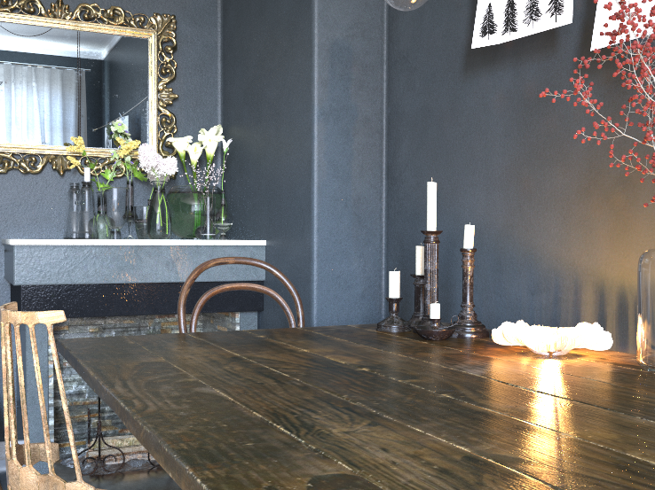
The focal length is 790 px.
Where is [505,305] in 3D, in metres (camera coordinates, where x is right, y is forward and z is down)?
(0.53, 2.34, 0.18)

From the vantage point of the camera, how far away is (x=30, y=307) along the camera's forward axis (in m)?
2.95

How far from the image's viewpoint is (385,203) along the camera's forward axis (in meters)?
3.00

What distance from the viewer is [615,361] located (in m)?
1.62

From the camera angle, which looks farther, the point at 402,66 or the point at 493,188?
the point at 402,66

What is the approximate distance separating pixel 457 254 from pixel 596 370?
3.58 ft

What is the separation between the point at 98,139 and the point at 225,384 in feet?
8.25

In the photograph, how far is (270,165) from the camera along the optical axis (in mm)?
3274

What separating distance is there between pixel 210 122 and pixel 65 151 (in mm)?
702

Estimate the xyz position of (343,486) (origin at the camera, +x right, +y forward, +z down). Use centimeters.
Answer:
(2, 79, 25)

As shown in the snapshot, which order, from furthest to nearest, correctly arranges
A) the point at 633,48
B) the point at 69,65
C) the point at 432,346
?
the point at 69,65 > the point at 432,346 > the point at 633,48

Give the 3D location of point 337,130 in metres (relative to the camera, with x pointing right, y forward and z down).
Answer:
(0.04, 2.92, -0.42)

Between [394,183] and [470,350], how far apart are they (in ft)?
4.13

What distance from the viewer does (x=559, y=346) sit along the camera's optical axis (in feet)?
5.23

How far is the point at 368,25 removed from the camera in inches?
117

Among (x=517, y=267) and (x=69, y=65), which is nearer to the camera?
(x=517, y=267)

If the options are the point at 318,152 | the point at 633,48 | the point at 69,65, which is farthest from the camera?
the point at 69,65

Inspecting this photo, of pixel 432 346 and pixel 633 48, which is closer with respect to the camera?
pixel 633 48

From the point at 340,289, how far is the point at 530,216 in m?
0.90

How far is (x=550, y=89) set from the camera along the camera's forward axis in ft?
7.11

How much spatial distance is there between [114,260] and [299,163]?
0.81m

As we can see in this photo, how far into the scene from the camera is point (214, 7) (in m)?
3.85

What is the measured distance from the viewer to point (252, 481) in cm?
81
